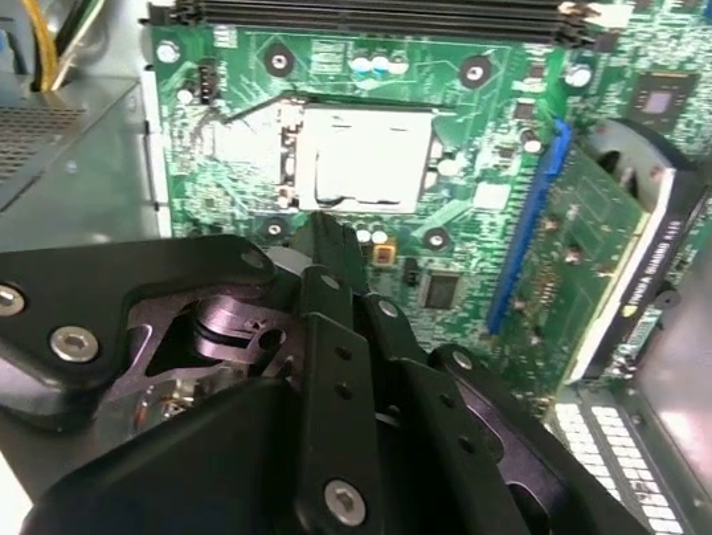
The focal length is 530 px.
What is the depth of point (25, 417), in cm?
6.9
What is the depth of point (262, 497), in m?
0.067
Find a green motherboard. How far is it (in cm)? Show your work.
Location: (410, 127)
Opposite edges: (167, 189), (626, 189)
Apparent size = 626 - 167 = 459 px
Real size: about 18.1 cm
Distance from the camera = focal length * real size / apparent size = 530 * 18.1 / 459 = 20.9 cm
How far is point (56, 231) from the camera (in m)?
0.155
